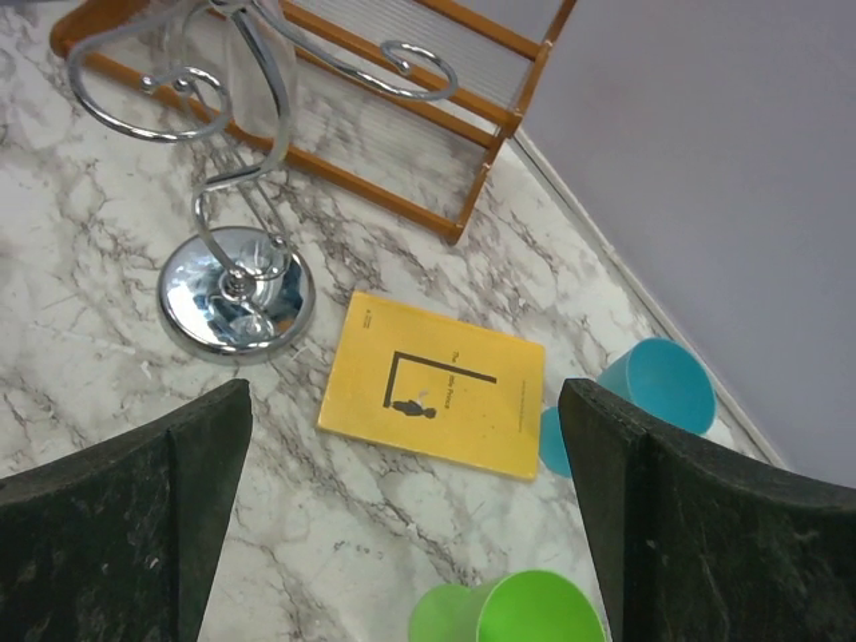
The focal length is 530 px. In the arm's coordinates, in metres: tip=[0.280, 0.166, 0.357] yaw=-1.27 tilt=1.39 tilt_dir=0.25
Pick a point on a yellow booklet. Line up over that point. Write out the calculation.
Yellow booklet: at (423, 381)
Spot straight below the gripper: (301, 537)
Offset right in the image ≈ 0.100 m
Offset up in the image ≈ 0.144 m
Image right, in the arm's axes = (cos(yaw), sin(yaw)) = (cos(-1.27), sin(-1.27)) = (0.296, -0.955)
Image up, in the arm's axes = (-sin(yaw), cos(yaw)) = (0.955, 0.296)
Move = offset right · image right + offset up · image up = 0.100 · (0.296, -0.955) + 0.144 · (0.955, 0.296) = (0.167, -0.053) m
New position = tip + move = (0.280, 0.166) + (0.167, -0.053) = (0.447, 0.113) m
Distance to move = √(0.167² + (-0.053)²) = 0.175 m
Lined up already (within 0.02 m)? 0.175 ≥ 0.02, so no
